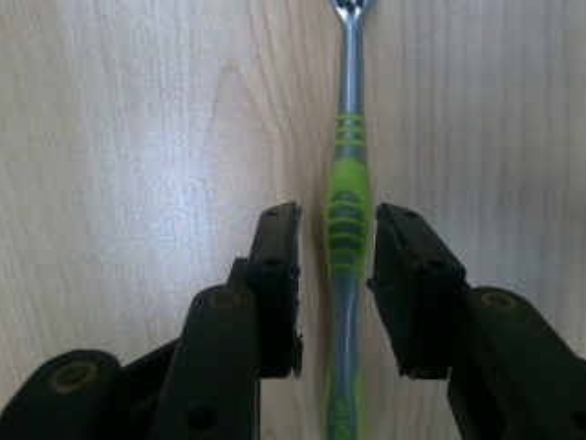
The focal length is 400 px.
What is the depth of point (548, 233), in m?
0.128
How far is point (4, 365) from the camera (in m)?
0.141
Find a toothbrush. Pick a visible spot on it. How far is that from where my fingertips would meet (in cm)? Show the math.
Where the fingertips would meet: pixel (329, 250), depth ~ 11.2 cm
Toothbrush: pixel (345, 195), depth ~ 9.6 cm
Forward = object depth - fingertip depth = 9.6 - 11.2 = -1.6 cm
Right of the fingertips ~ 0.3 cm
Down from the fingertips ~ -1.4 cm
Straight-line distance = sqrt(forward**2 + right**2 + down**2) = sqrt((-1.6)**2 + 0.3**2 + (-1.4)**2) = 2.1 cm
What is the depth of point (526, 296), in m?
0.134
